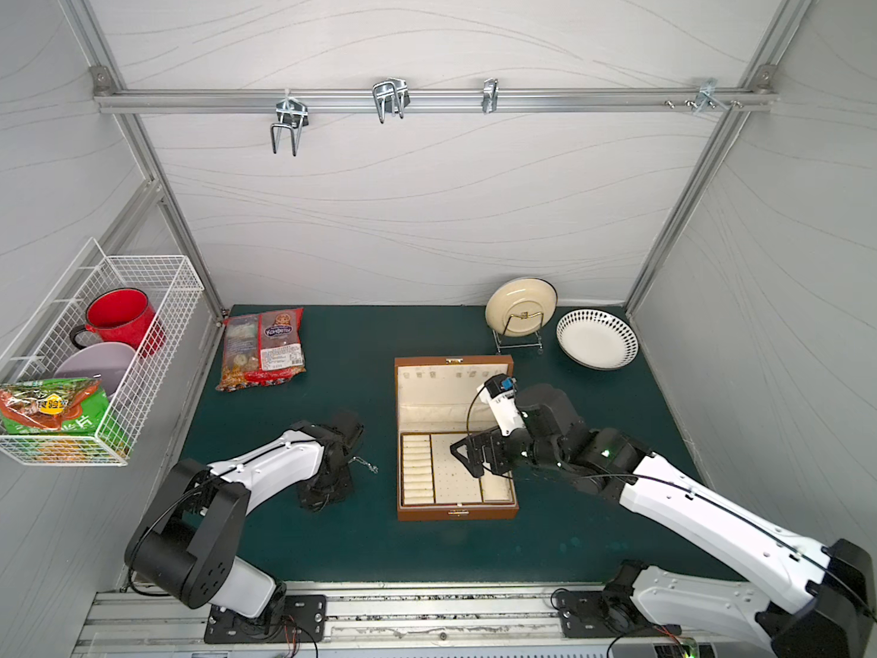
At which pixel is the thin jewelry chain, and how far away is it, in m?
(375, 470), 0.930 m
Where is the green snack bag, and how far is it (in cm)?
(72, 406), 54.2 cm
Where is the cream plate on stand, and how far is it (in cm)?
(519, 307), 103.0 cm
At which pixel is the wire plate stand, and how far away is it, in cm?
(537, 345), 112.1 cm
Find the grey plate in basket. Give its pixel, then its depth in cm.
(114, 358), 63.9 cm
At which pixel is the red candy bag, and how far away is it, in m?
(262, 348), 1.081 m
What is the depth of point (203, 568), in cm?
43.3
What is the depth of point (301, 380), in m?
1.08
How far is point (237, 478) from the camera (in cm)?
48.9
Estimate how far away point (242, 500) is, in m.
0.45
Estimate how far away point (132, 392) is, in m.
0.61
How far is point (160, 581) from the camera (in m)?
0.44
